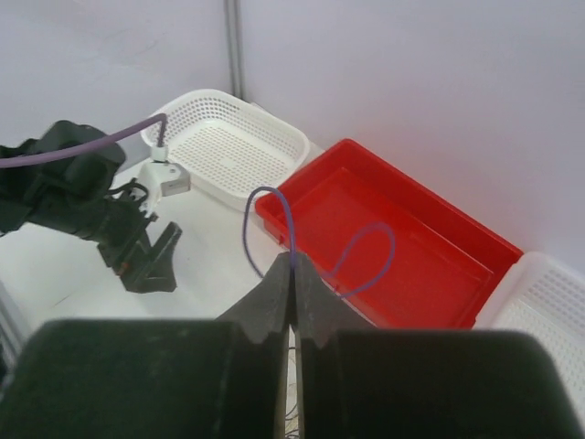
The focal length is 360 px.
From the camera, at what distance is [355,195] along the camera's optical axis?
83.4 cm

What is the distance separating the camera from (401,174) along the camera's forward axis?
775mm

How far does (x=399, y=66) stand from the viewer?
645 millimetres

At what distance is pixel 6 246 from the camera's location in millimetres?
680

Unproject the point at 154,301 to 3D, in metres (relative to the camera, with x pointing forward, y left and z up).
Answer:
(0.638, 0.258, -0.149)

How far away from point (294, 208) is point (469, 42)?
0.431 meters

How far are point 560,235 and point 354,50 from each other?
1.635 ft

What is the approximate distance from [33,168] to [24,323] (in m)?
0.416

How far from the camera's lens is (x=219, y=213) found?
767 millimetres

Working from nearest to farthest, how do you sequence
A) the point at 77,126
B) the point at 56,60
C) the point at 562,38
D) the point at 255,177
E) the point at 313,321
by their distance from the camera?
1. the point at 313,321
2. the point at 77,126
3. the point at 562,38
4. the point at 56,60
5. the point at 255,177

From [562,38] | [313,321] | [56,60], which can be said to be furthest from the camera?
[56,60]

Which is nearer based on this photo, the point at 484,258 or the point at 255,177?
the point at 484,258

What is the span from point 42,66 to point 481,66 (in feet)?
2.448

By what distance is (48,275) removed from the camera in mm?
650

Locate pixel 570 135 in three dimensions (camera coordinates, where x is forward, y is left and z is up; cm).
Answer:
(52.3, -39.6, 11.8)

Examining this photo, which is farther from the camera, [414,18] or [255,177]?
[255,177]

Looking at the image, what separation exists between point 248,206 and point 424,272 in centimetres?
38.1

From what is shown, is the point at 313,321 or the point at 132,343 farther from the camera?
the point at 313,321

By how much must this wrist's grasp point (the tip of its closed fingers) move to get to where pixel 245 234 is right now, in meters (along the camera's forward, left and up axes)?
(0.590, 0.106, -0.016)

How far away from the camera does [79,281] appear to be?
25.50 inches

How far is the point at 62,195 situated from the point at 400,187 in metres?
0.631

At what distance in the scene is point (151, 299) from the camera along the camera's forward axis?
25.16 inches

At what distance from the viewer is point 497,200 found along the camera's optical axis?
664mm

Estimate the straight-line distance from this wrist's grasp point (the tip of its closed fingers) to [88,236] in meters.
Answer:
0.355

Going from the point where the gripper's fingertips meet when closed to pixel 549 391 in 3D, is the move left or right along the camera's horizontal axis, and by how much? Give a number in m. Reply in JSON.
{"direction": "right", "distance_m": 0.024}

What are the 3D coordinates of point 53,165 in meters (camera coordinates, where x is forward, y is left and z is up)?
(0.334, 0.231, 0.049)

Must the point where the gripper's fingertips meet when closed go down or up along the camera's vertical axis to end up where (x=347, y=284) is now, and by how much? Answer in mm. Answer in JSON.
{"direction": "down", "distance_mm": 96}
